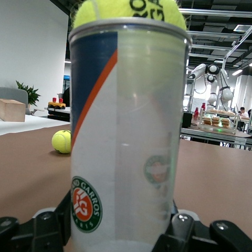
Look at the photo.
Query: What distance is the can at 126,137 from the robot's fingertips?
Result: Straight-line range from the fingertips to the can at 126,137: 8.9 centimetres.
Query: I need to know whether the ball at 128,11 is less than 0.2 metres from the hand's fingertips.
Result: yes
